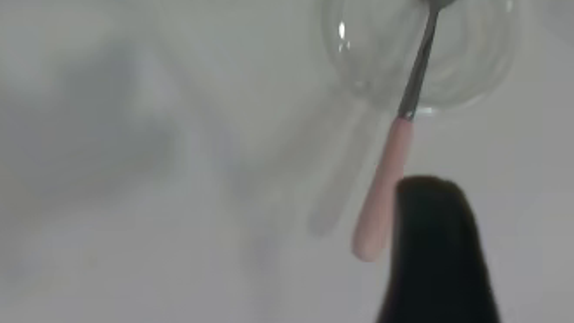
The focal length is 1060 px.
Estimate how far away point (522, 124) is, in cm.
48.0
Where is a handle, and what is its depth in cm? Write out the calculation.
Position in the image: (374, 224)
Opposite edges: (363, 260), (409, 120)
Size in pixels = sqrt((409 - 363)^2 + (260 - 120)^2) = 147 px
Physical size: about 6.3 cm
Distance from the camera = focal length * physical size / size in pixels = 1060 * 6.3 / 147 = 45.4 cm
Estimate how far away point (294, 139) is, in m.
0.453
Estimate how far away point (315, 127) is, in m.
0.455
